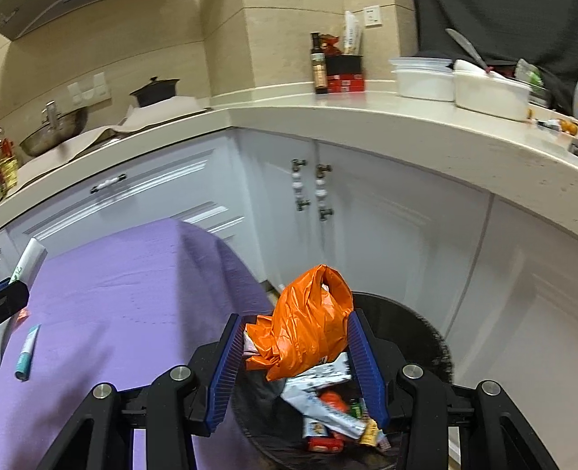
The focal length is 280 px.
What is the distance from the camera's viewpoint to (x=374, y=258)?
49.7cm

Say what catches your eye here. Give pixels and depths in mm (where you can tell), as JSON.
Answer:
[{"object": "black bin", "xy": [276, 432]}, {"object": "orange bag", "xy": [310, 323], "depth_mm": 109}]

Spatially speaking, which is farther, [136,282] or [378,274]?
[378,274]

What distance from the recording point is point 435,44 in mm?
689

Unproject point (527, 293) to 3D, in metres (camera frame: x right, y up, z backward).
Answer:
(0.293, -0.066, -0.237)

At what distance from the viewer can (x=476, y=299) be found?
31.6 centimetres

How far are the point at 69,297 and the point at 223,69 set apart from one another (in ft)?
3.538

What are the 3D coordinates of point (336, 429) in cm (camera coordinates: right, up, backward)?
(6.7, -27.5, -31.7)

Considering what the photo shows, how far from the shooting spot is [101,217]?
68.0cm

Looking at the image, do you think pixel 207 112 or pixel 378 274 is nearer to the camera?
pixel 378 274

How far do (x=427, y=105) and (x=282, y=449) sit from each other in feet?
1.968

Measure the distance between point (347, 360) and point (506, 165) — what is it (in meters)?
0.365

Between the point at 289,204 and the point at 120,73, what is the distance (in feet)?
3.478

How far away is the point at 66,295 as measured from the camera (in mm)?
268

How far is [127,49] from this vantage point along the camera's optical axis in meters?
0.897

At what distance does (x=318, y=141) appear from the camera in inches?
19.79

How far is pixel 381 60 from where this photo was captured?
849 millimetres

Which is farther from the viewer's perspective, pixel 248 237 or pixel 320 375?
pixel 248 237
